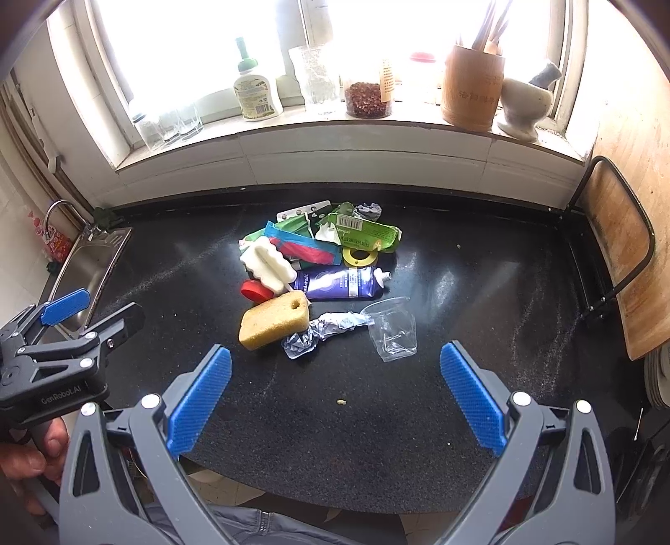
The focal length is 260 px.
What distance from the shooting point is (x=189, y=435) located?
6.9cm

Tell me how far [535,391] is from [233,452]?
0.454 meters

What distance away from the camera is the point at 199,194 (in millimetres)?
532

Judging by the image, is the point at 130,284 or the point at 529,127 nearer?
the point at 529,127

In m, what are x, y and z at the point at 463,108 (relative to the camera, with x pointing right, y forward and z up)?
(0.192, 0.291, 0.251)

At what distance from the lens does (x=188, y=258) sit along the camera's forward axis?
48.0 centimetres

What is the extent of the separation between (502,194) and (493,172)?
2.38 inches

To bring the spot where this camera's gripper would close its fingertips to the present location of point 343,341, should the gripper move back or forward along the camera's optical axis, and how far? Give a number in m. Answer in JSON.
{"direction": "forward", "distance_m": 0.227}

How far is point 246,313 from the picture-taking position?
0.369 m

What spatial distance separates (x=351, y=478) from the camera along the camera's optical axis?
254mm

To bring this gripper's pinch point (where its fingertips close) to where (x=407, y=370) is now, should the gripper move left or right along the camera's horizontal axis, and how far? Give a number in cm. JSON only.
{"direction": "right", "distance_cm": 9.7}

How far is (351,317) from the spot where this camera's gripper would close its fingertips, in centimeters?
22.8

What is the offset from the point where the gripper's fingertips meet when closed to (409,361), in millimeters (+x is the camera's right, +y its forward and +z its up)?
(100, 200, -81)

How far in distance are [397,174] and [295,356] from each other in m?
0.351

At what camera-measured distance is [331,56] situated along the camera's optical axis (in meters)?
0.293

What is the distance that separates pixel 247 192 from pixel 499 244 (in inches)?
20.36

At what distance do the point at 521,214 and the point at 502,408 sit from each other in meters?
0.503

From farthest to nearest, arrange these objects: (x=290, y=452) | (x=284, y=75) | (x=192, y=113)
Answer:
(x=192, y=113), (x=284, y=75), (x=290, y=452)

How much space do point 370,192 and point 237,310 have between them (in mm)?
318

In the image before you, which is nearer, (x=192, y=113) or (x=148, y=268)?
(x=192, y=113)

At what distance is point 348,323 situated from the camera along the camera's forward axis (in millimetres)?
350

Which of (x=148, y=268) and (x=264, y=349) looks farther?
(x=148, y=268)

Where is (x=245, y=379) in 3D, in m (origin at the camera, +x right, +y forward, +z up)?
(-0.133, 0.341, -0.153)

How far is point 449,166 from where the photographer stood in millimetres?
390

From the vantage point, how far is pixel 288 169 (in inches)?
18.25

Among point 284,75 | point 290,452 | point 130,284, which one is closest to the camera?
point 290,452

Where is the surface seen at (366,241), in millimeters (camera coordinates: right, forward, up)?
(48, 395, 53)
